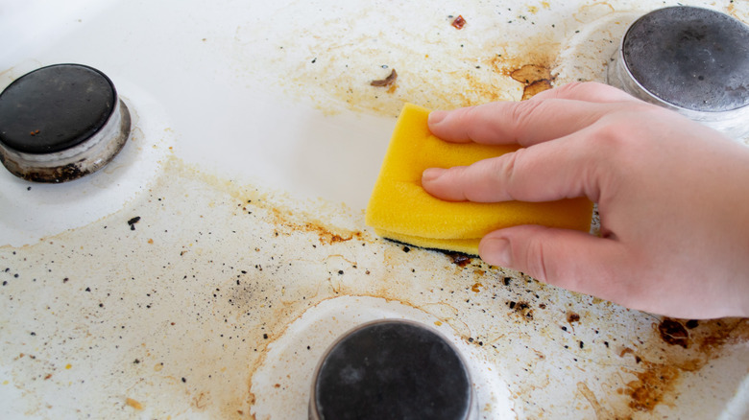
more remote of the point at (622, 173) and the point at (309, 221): point at (309, 221)
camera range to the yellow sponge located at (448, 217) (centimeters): 24.2
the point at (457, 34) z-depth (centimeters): 33.0
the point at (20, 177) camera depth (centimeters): 26.8
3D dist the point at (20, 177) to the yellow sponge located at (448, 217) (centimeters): 18.7
